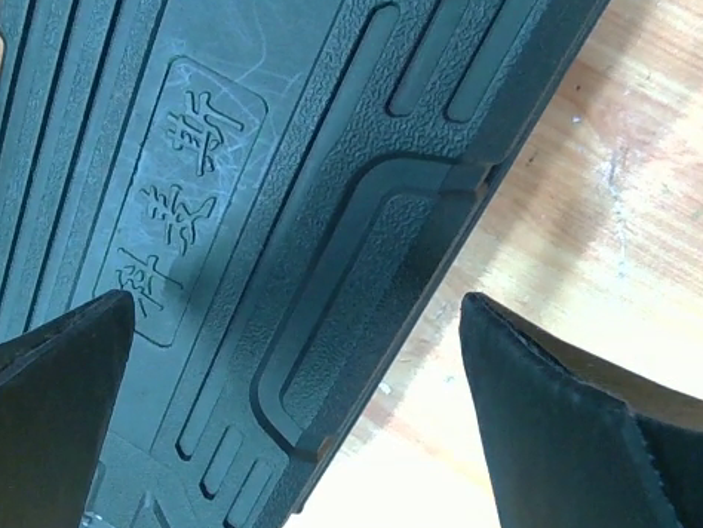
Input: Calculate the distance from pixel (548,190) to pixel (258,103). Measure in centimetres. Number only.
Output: 10.3
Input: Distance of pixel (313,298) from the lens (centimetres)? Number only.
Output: 15.0
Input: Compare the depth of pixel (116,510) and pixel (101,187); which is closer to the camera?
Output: pixel (101,187)
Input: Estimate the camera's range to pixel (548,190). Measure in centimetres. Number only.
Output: 19.1
